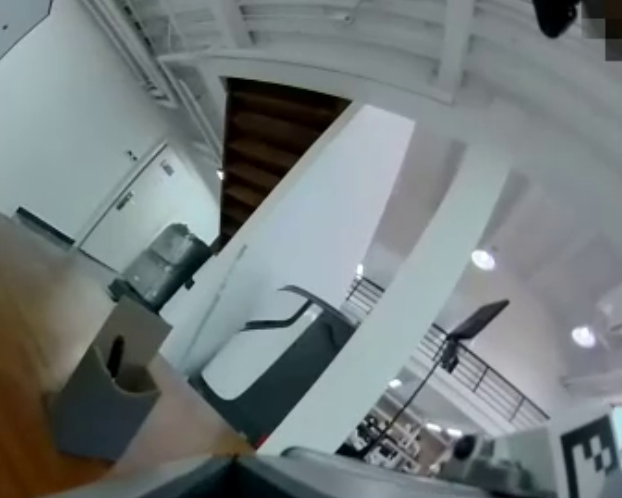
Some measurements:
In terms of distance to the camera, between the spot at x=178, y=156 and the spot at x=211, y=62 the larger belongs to the spot at x=178, y=156.
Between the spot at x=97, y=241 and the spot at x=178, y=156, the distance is 5.5 ft.
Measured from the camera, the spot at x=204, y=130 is 10.7 ft away.
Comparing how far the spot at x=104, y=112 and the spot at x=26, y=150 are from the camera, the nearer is the spot at x=26, y=150.
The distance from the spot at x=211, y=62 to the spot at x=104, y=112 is 4.7 ft.
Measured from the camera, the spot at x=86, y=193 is 8.8 ft away.
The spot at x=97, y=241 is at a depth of 9.8 ft.
